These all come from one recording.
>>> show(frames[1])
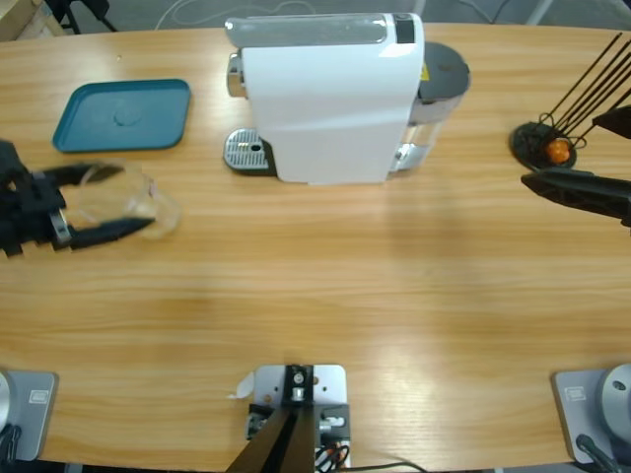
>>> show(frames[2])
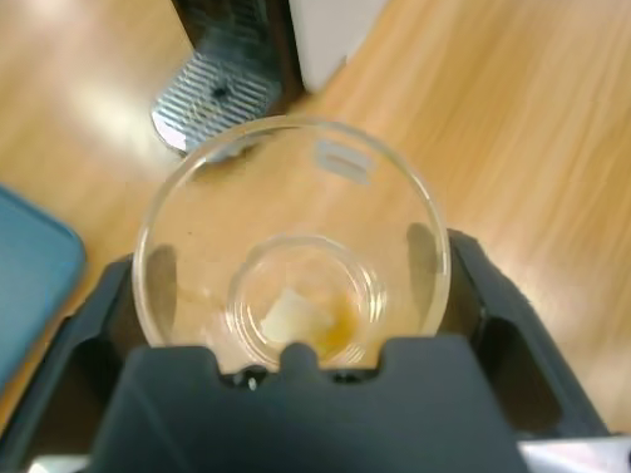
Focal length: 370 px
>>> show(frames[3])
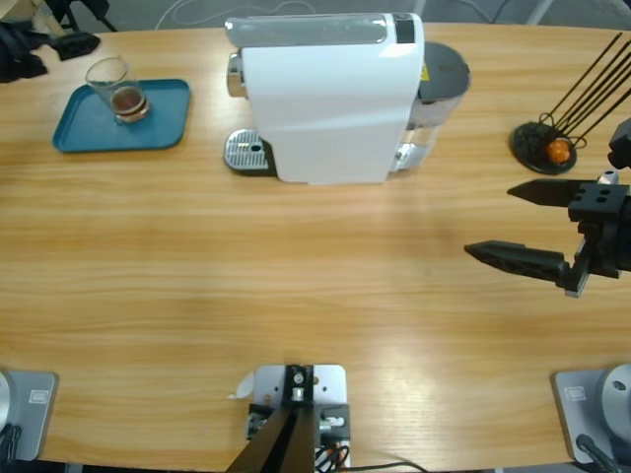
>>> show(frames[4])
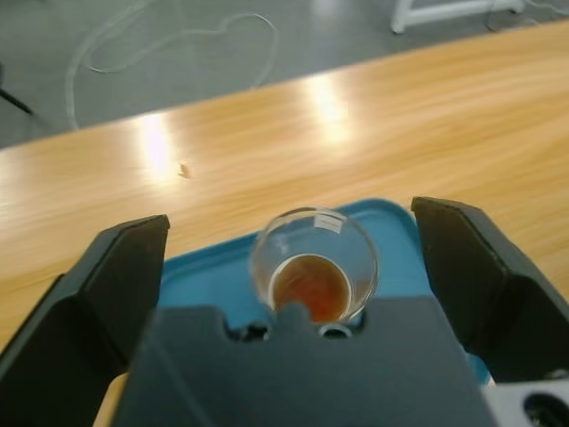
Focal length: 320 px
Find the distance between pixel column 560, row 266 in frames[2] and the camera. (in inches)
8.9 in.
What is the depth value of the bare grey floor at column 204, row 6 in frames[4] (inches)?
73.4 in.
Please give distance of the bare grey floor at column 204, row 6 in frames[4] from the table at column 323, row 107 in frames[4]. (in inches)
74.8 in.
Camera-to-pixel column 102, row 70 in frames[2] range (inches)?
13.4 in.
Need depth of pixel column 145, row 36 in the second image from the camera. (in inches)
13.9 in.
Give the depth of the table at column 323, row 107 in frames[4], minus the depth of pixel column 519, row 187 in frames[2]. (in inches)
4.0 in.
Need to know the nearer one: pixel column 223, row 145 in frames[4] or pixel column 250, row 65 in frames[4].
Pixel column 223, row 145 in frames[4].
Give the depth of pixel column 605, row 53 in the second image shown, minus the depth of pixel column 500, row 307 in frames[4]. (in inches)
8.3 in.
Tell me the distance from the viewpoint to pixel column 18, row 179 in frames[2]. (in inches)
11.9 in.
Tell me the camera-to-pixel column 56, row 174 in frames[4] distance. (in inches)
12.7 in.
